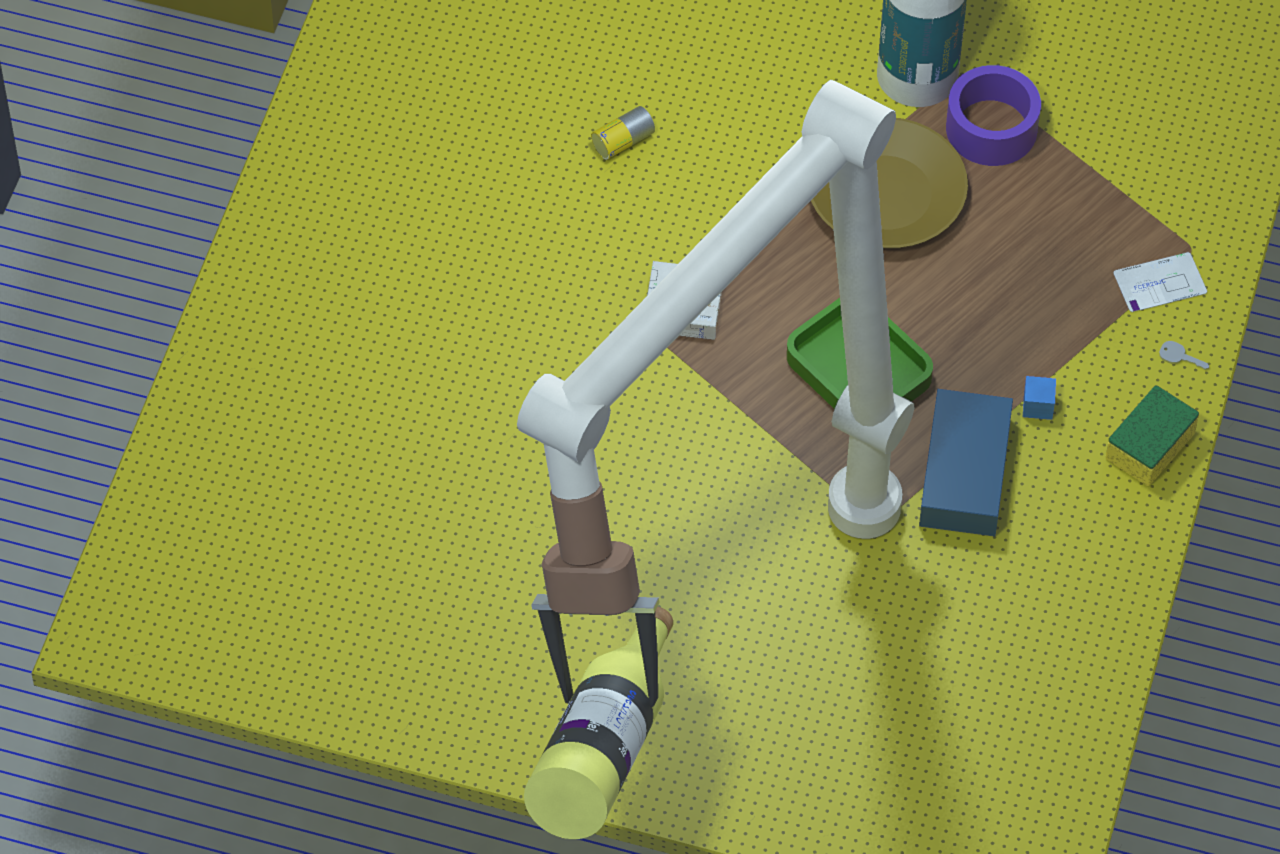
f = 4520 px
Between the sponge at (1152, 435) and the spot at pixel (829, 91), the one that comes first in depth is the spot at pixel (829, 91).
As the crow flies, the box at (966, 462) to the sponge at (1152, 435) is 0.2 m.
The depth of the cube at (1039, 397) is 4.6 m.
